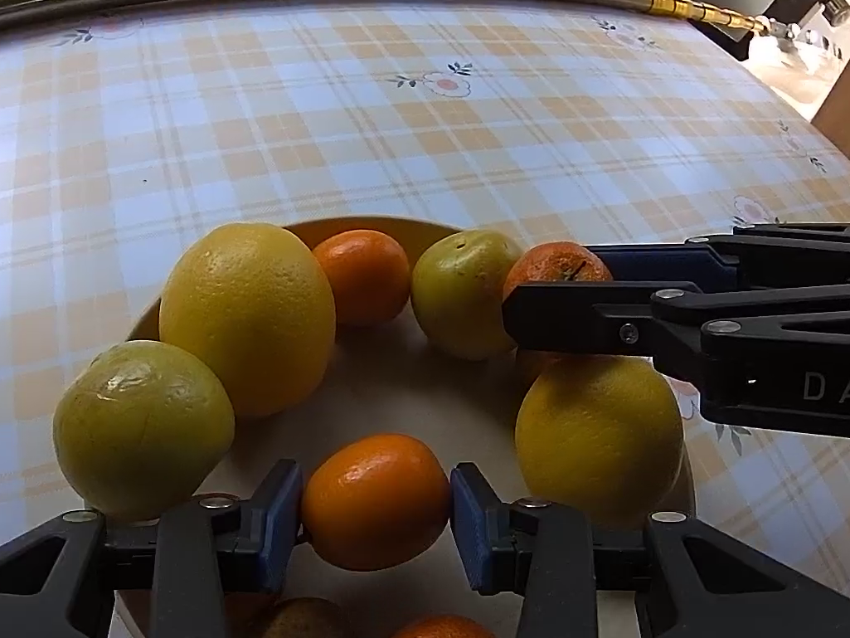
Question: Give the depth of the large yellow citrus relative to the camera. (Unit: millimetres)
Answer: 170 millimetres

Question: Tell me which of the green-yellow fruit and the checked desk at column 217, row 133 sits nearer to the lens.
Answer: the green-yellow fruit

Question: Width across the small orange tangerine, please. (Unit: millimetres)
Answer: 35 millimetres

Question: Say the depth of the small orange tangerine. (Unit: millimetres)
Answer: 132 millimetres

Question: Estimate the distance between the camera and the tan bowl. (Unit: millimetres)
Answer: 226 millimetres

